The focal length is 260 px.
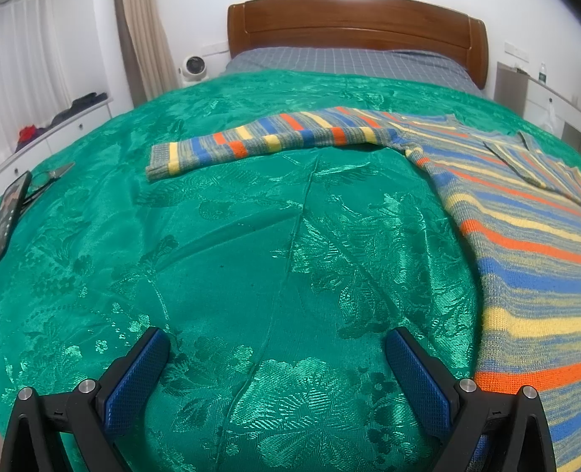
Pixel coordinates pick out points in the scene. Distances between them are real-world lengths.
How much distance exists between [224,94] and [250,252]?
505 mm

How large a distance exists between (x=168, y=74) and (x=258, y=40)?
0.866 meters

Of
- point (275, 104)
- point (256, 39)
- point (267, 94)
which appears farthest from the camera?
point (256, 39)

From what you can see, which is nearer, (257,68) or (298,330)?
(298,330)

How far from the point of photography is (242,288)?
102 millimetres

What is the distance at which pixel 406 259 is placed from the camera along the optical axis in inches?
4.37

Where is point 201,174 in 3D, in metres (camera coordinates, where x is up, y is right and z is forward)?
(0.047, -0.066, 0.181)

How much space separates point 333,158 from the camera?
184 millimetres

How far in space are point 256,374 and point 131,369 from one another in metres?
0.042

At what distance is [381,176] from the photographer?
0.539ft

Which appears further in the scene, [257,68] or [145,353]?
[257,68]

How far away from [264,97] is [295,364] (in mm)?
442

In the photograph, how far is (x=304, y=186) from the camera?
6.07 inches

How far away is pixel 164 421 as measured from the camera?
63mm

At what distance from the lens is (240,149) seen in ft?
0.655

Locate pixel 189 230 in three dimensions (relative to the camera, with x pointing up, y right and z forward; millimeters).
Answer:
(3, -54, 131)

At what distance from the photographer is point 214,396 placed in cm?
7.1

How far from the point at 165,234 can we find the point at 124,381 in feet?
0.289

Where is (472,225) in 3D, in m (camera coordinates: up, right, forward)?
(0.007, 0.098, 0.114)

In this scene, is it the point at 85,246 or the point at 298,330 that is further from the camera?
the point at 85,246

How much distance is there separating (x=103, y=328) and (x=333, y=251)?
110mm

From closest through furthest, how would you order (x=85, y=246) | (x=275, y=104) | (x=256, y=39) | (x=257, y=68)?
1. (x=85, y=246)
2. (x=275, y=104)
3. (x=257, y=68)
4. (x=256, y=39)

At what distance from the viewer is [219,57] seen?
1646 mm
